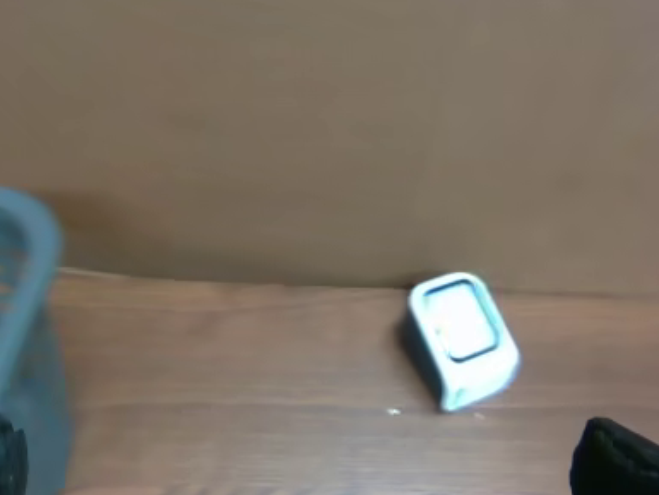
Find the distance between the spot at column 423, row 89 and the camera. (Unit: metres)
0.518
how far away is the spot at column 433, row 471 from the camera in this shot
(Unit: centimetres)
57.5
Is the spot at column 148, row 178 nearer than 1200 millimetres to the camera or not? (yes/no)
Yes.
